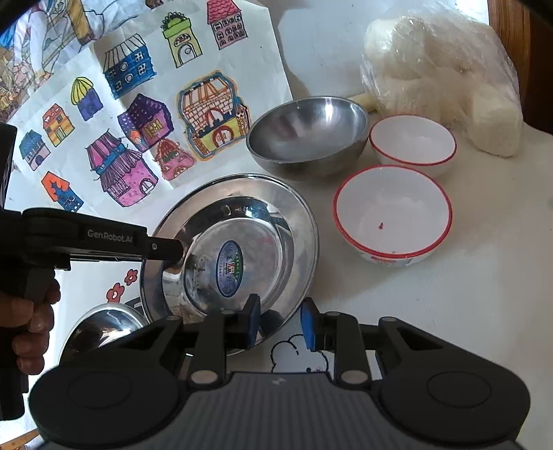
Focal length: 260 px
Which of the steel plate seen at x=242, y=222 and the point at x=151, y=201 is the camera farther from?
point at x=151, y=201
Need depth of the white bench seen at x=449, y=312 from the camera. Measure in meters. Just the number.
0.144
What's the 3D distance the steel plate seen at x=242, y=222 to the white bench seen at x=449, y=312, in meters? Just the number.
0.167
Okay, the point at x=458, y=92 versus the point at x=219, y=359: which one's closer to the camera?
point at x=219, y=359
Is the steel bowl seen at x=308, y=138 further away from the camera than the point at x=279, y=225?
yes
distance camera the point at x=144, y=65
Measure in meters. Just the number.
0.199
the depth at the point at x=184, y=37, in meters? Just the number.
0.192
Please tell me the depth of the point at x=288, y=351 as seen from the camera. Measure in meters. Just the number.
0.165
